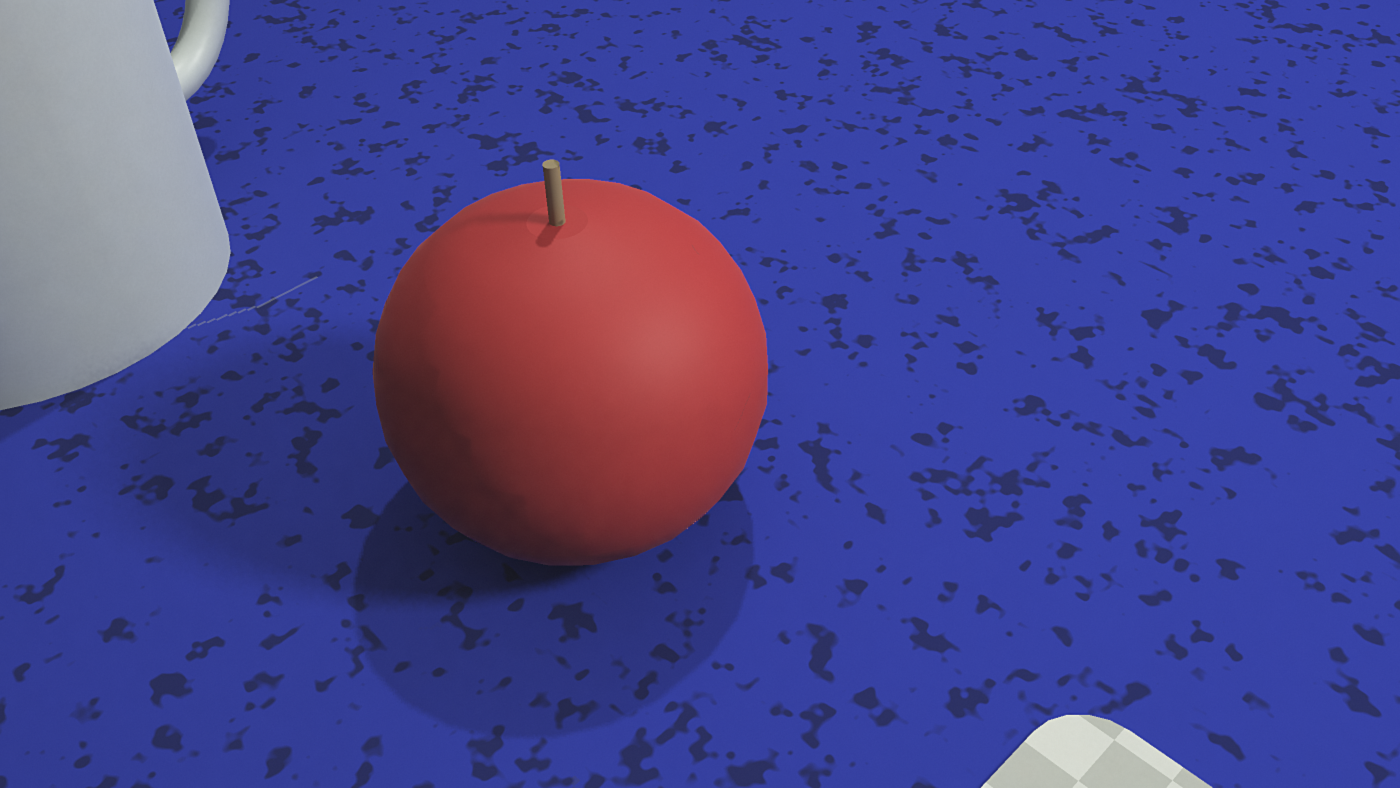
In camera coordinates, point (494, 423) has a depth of 7.3 inches.
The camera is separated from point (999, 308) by 10.8 inches.
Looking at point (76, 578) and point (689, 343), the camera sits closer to point (689, 343).
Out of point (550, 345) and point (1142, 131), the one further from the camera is point (1142, 131).
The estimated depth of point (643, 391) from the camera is 7.3 inches.
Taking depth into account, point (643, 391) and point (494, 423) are 0.9 inches apart.
